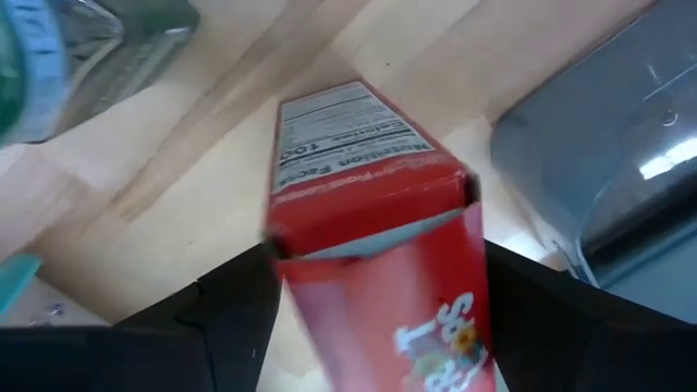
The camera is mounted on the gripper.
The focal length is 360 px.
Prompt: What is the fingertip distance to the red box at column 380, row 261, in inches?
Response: Approximately 1.9 inches

